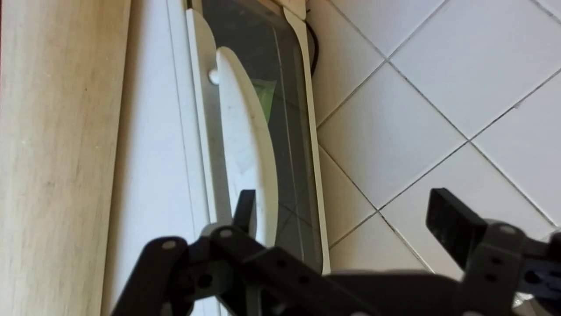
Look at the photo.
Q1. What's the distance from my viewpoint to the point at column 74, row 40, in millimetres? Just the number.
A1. 161

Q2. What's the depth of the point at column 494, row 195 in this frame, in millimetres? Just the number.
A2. 294

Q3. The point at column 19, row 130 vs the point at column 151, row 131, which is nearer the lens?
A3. point at column 19, row 130

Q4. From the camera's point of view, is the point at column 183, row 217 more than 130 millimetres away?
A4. Yes.

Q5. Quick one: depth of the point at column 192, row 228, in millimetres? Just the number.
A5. 192

